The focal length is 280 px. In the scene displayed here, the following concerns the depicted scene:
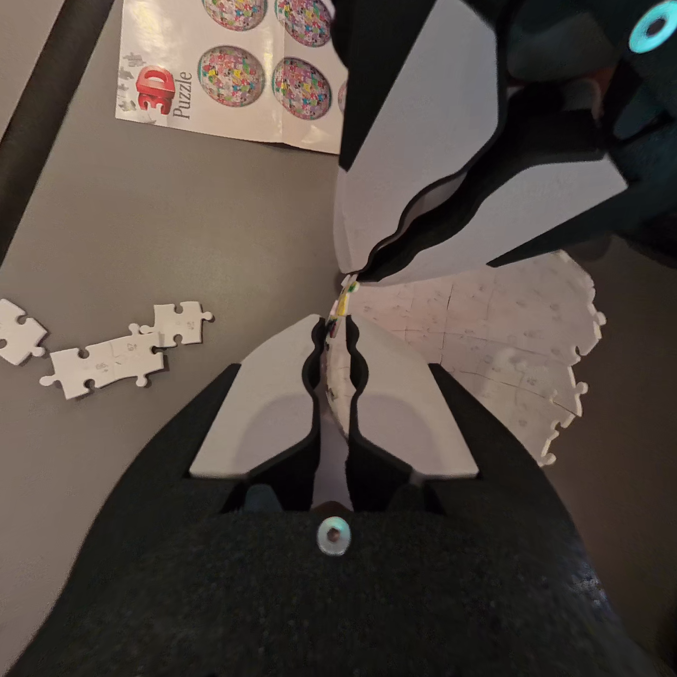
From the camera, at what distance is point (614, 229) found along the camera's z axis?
8.0 cm

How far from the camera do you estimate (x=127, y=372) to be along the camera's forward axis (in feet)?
0.569

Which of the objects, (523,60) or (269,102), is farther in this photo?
(269,102)

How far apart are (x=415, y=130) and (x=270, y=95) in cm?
19.9

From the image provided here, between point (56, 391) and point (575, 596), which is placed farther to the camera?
point (56, 391)

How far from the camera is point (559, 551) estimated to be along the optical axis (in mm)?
51

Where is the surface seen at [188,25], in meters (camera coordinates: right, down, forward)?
(-0.105, -0.219, 0.198)

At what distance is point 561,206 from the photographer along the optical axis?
78mm

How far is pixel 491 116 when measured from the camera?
6.4 centimetres

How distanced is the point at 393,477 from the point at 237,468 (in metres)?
0.036

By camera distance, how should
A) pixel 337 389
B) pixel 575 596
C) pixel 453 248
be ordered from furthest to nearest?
pixel 337 389, pixel 453 248, pixel 575 596

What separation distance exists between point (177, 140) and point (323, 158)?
10.0cm

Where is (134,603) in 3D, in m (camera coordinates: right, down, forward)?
(-0.030, 0.039, 0.042)

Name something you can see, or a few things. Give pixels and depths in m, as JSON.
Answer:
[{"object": "puzzle ball", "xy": [476, 348], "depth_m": 0.184}]

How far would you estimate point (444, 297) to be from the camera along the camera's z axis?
0.188 metres

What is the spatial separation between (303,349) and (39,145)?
221mm

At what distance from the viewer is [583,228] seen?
0.082 m

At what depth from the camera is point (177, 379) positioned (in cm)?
18.2
